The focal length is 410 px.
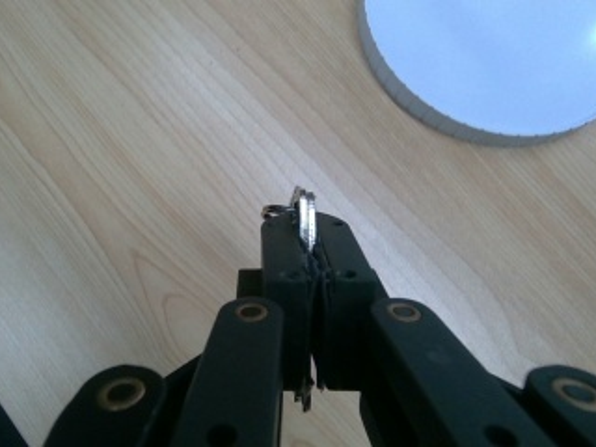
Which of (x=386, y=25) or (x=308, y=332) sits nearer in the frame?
(x=308, y=332)

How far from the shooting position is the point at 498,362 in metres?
0.221

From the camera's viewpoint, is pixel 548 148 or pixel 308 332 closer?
pixel 308 332

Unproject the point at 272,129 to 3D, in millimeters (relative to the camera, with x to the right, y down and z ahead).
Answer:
(-15, -55, 236)

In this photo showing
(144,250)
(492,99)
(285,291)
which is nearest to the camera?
(285,291)

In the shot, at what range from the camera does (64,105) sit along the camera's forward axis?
0.229 metres

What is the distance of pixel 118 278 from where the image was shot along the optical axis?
21.2 centimetres

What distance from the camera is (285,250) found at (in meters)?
0.091

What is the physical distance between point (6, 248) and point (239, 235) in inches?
5.07

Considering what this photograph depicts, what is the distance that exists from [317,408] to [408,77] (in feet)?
0.617

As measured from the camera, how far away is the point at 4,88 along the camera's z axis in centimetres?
22.8

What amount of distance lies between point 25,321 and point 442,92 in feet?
0.858

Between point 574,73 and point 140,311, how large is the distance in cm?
28.0

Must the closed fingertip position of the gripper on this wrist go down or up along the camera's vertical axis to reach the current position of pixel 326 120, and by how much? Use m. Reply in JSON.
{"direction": "up", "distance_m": 0.067}

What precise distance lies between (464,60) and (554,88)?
0.174 feet

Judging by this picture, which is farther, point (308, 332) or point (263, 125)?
point (263, 125)

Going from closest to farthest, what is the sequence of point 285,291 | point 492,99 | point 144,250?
point 285,291
point 144,250
point 492,99

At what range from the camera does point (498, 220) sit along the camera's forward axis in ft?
0.774

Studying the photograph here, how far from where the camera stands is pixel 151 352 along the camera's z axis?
0.678 ft

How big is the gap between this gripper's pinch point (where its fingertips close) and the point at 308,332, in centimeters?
3.5

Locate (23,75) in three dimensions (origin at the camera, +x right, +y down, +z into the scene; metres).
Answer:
(-0.166, -0.089, 0.230)

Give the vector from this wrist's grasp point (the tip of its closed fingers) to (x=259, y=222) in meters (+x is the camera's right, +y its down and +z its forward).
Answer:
(-0.022, -0.007, 0.112)

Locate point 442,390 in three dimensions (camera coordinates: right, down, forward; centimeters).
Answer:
(1.9, 2.2, 5.4)

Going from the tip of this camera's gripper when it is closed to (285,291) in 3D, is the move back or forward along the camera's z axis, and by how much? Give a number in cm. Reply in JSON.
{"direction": "back", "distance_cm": 3.3}

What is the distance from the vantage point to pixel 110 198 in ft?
0.723

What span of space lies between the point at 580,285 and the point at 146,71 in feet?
0.904

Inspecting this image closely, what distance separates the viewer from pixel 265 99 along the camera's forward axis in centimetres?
23.9
